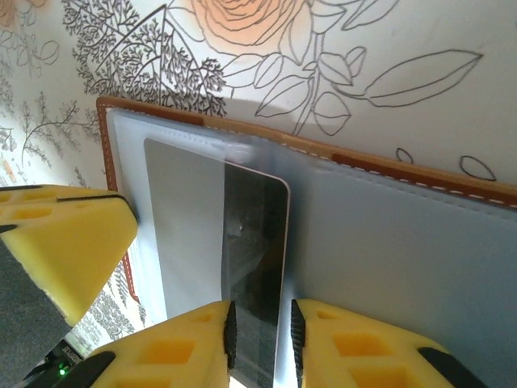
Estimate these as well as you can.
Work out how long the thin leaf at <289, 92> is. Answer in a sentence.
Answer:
Based on the photo, the length of the thin leaf at <289, 92> is estimated at 1.4 cm.
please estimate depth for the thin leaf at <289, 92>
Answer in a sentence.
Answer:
Looking through the camera, the thin leaf at <289, 92> is about 7.7 cm away.
